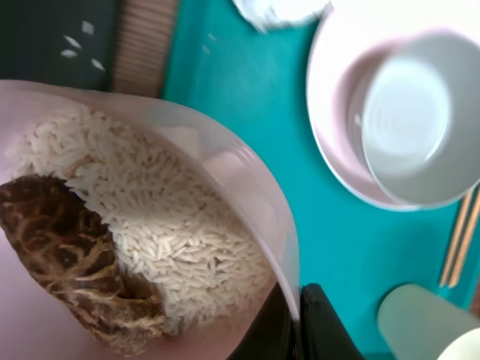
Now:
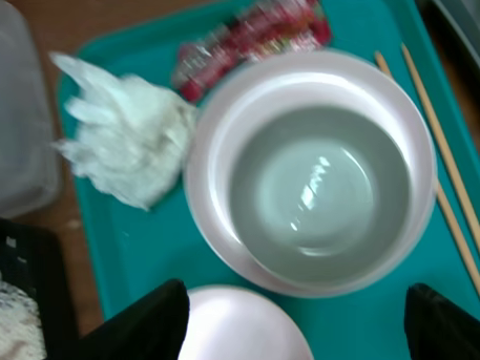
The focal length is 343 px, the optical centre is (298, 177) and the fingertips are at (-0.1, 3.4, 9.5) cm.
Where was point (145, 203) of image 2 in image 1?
[266, 26]
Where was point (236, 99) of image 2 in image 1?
out of view
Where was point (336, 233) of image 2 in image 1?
[395, 158]
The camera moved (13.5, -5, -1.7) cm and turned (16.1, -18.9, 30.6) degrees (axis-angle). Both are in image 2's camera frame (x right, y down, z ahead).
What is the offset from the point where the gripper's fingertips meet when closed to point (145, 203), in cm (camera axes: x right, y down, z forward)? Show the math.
Same point in image 1: (266, 26)
Lens distortion: small
With the camera's turn undone = (266, 26) rotated by (-16.1, 18.9, -30.6) degrees = (331, 133)
Disparity in x = 331 - 145 = 186 px
Pixels from centre = 331 - 298 = 33 px
Depth = (focal length * move right - pixels from centre * move ahead) / disparity = (343 * 13.5 - 33 * (-1.7)) / 186 = (4630.5 - (-56.1)) / 186 = 4686.6 / 186 = 25.2 cm
Right of the camera ~ -11.4 cm
Down from the camera ~ 1.9 cm
Offset = (right, down, depth) - fingertips = (-11.4, 1.9, 25.2) - (-0.1, 3.4, 9.5) = (-11.3, -1.5, 15.7) cm
Would the fingertips close on that exact spot? no
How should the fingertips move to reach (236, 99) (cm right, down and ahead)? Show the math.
Same point in image 1: out of view, so can't triangulate
Estimated depth ~ 26.7 cm
Right of the camera = (x - centre x) * depth / focal length = (236 - 298) * 26.7 / 343 = -4.8 cm
Down from the camera = (y - centre y) * depth / focal length = (99 - 177) * 26.7 / 343 = -6.1 cm
Offset = (right, down, depth) - fingertips = (-4.8, -6.1, 26.7) - (-0.1, 3.4, 9.5) = (-4.7, -9.5, 17.2) cm
Would the fingertips close on that exact spot? no
